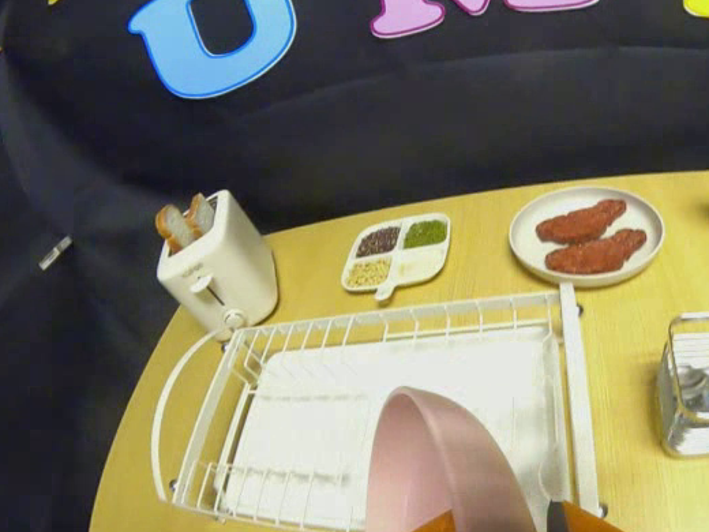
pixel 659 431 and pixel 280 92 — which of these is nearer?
pixel 659 431

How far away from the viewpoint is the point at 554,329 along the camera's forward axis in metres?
0.415

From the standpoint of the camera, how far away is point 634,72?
56.1 centimetres

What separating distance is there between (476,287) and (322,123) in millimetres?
444

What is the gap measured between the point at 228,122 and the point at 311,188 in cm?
22.8

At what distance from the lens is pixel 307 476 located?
0.415 meters

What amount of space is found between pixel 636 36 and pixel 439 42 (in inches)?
12.15

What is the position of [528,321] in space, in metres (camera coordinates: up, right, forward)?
(-0.065, 0.180, 0.435)

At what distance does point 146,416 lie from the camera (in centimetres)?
62.7

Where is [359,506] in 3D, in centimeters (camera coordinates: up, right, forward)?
(-24.7, -1.3, 35.8)

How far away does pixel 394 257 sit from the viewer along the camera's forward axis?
2.056 feet

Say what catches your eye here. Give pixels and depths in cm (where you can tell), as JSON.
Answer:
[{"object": "white wire dish rack", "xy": [265, 364]}, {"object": "white toaster", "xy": [217, 262], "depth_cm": 58.4}, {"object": "pink plate", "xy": [442, 474]}]

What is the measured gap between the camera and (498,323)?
0.450 metres

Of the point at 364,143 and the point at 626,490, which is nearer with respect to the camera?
the point at 626,490

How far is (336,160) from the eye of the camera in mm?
800

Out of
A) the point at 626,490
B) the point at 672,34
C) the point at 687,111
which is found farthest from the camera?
the point at 687,111

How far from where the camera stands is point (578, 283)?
451mm

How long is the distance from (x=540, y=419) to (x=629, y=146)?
0.590 m
